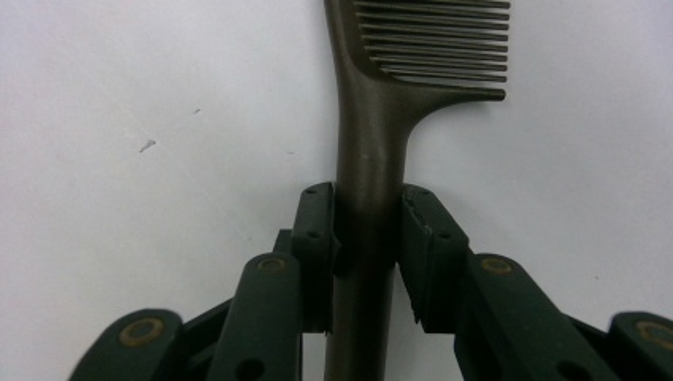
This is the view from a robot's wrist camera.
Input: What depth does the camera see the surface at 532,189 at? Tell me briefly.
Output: Around 10.7 cm.
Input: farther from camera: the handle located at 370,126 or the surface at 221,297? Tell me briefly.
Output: the surface at 221,297
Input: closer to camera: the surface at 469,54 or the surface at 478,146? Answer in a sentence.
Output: It's the surface at 469,54.
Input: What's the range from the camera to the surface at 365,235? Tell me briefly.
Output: Close to 8.4 cm.
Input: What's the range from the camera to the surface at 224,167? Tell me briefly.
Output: Estimated at 10.6 cm.
